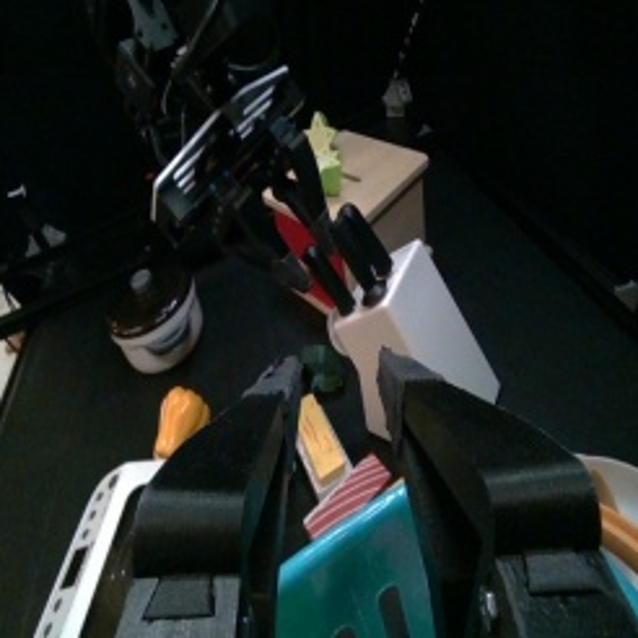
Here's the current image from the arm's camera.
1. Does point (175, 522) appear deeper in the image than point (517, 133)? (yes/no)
no
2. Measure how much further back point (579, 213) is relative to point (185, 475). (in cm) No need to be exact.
36
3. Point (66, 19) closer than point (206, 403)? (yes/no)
no
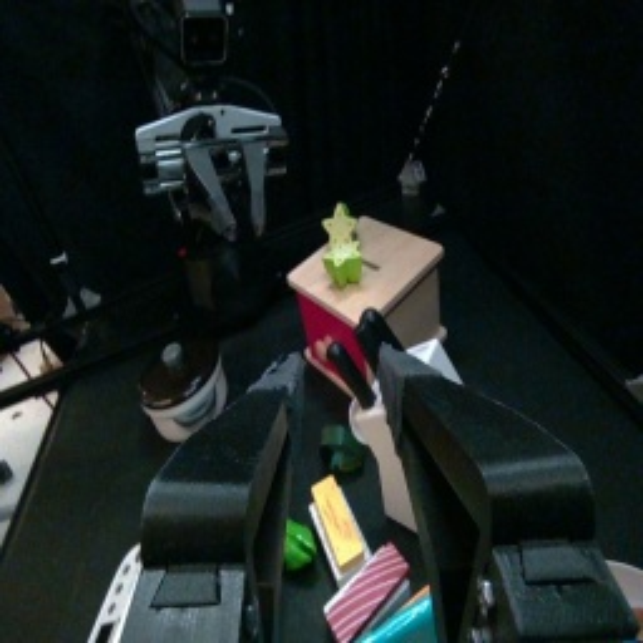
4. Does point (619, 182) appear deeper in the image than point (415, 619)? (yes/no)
yes
